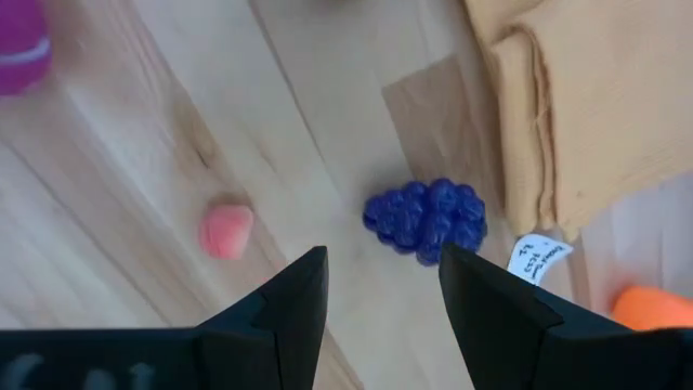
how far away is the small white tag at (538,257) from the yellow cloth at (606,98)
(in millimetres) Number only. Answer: 112
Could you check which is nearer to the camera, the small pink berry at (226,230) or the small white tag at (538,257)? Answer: small pink berry
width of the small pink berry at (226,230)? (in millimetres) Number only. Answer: 25
